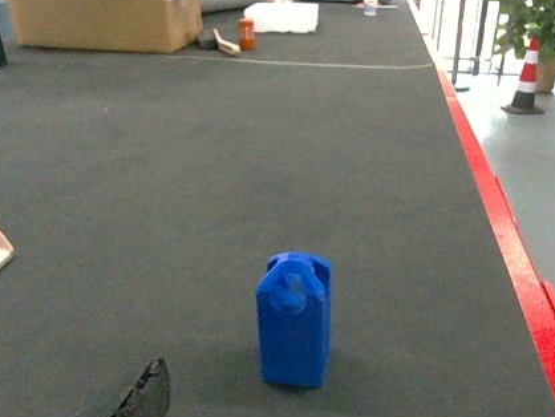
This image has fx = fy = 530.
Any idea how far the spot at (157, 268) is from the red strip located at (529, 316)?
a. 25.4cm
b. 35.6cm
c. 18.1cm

b

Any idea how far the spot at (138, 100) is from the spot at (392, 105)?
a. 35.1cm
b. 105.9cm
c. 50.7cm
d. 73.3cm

c

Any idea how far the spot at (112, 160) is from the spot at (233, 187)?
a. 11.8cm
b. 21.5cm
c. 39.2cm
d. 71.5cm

b

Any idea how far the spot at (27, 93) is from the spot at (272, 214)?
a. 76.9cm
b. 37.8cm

a

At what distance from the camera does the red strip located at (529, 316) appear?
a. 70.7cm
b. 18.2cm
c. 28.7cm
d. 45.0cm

d

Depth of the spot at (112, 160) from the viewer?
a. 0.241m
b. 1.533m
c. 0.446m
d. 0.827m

d

